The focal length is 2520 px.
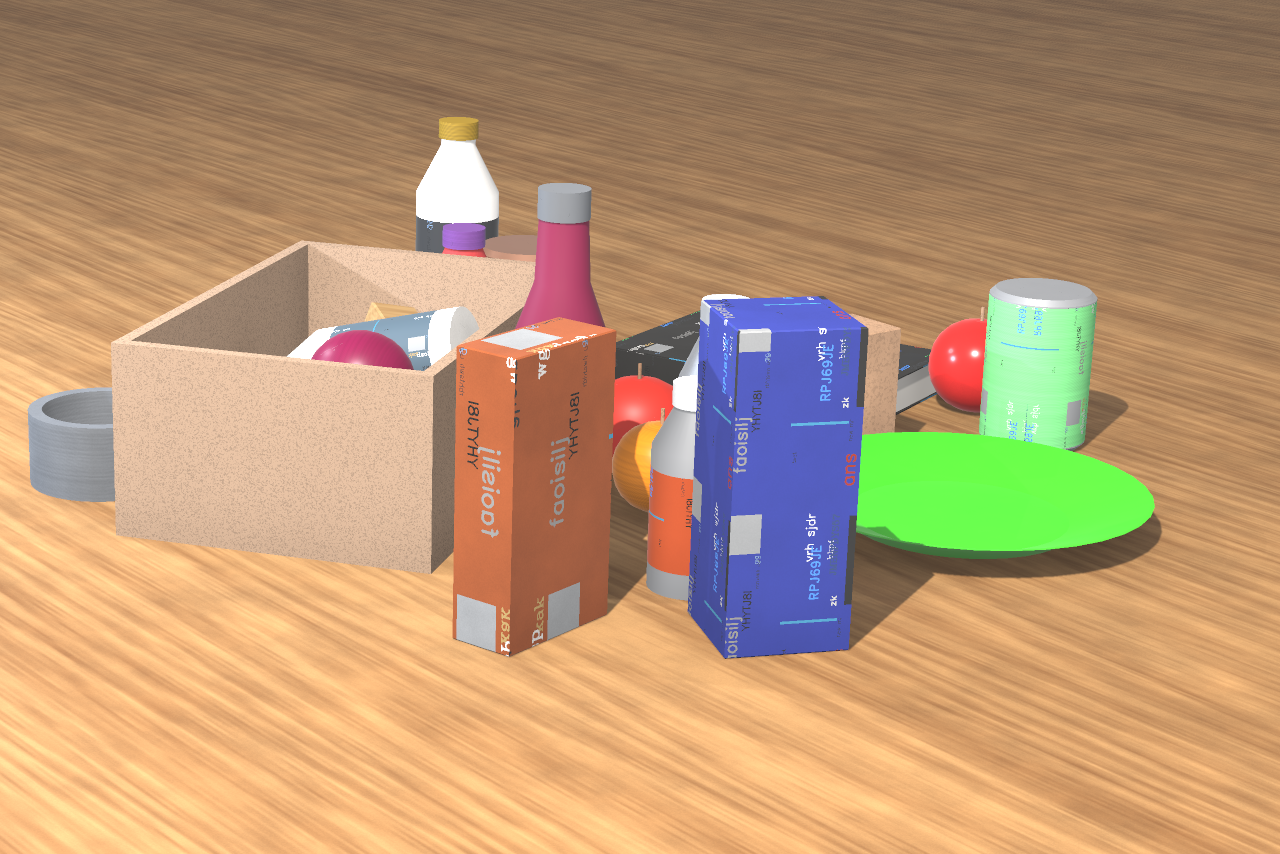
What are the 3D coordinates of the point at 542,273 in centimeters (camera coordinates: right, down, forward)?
(-5.5, -8.6, 141.0)

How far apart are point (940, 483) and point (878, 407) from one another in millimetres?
77

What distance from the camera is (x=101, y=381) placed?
1.835 m

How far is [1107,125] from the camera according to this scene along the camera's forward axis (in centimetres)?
306.9

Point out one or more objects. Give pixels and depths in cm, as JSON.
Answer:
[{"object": "plate", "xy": [990, 496], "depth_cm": 163.4}]

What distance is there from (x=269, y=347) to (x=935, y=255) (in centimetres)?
83.2

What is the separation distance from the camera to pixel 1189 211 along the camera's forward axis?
257.7 centimetres

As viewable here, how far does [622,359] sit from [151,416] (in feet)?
1.548

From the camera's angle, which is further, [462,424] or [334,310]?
[334,310]

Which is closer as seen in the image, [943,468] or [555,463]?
[555,463]

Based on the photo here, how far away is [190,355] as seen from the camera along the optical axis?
147.0 centimetres

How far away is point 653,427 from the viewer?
157.5 centimetres

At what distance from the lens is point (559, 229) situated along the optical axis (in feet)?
4.592

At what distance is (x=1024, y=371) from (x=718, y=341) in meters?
0.440

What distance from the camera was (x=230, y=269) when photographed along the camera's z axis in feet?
7.171

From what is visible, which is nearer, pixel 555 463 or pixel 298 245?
pixel 555 463

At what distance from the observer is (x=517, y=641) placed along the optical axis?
1.353m

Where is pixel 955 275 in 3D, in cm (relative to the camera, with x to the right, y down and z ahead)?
(28.4, -13.6, 226.1)
